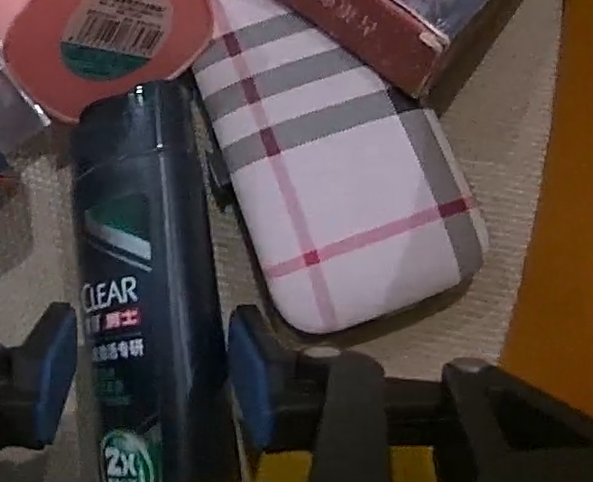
Is the point at (217, 69) further away from the camera than the point at (42, 367)?
Answer: yes
Relative to the camera, is the point at (119, 273) nearer than the point at (398, 284)?
Answer: yes
Give me the direct distance from the point at (217, 69) to the point at (398, 284).
Answer: About 83 millimeters, straight-line.
How far does the camera sit from the point at (199, 351)?
Answer: It's about 140 millimeters away.
Between the point at (409, 36) and the point at (199, 351), how far is it?
Answer: About 100 millimeters.
Report the depth value at the point at (409, 36).
Answer: The camera is 176 millimeters from the point at (409, 36).
At what distance from the camera does the point at (312, 201) appear?
Answer: It's 187 millimeters away.
Give an estimate of the distance between the point at (119, 273) and the point at (312, 201).
Answer: Straight line: 63 millimeters.
